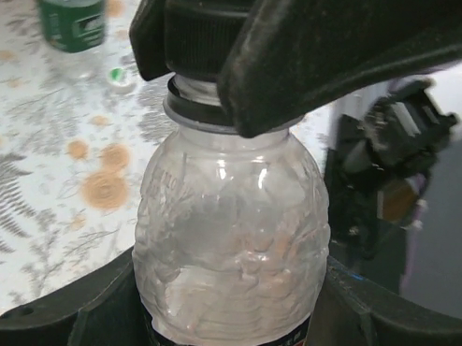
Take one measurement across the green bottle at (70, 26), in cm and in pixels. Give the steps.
Real size: about 6.1 cm
Opposite edges: (41, 26), (105, 26)
Apparent size = 105 - 41 = 64 px
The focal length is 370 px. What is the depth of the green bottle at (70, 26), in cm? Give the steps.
Distance = focal length * real size / apparent size = 370 * 6.1 / 64 = 35.3 cm
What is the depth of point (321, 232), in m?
0.095
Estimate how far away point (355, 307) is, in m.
0.079
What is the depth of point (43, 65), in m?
0.419
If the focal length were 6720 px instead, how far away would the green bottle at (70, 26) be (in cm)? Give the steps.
Distance = focal length * real size / apparent size = 6720 * 6.1 / 64 = 640.5 cm
